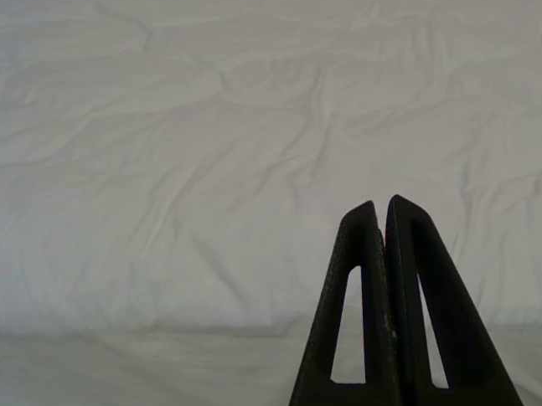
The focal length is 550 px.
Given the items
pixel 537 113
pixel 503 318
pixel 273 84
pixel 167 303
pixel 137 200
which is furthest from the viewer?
pixel 273 84

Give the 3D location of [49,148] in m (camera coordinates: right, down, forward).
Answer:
(-0.245, -0.060, 0.639)

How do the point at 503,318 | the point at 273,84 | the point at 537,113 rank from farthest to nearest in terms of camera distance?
the point at 273,84 → the point at 537,113 → the point at 503,318

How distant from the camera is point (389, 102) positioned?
65.9 cm

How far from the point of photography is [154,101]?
0.709 m

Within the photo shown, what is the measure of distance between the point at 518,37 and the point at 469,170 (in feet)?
1.177

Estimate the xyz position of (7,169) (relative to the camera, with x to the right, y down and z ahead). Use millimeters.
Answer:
(-279, -34, 613)

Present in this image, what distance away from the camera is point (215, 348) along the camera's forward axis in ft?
1.557

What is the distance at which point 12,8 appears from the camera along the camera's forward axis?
99.1 cm

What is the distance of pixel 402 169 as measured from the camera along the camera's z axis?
551mm

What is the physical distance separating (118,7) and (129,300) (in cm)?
65.6

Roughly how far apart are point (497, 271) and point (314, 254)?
16.1cm

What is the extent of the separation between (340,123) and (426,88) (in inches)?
5.50

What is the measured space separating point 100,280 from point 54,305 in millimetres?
43

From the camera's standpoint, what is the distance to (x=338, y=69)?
74.2 cm

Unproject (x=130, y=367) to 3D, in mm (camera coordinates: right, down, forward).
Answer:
(-128, 152, 501)

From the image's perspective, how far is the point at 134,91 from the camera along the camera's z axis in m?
0.733

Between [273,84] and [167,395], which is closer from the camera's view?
[167,395]

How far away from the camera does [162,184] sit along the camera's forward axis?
1.866 feet

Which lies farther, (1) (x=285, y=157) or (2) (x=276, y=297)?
(1) (x=285, y=157)

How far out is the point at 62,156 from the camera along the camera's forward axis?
625mm

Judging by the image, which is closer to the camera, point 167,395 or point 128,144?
point 167,395

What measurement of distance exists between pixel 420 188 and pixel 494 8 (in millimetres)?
508
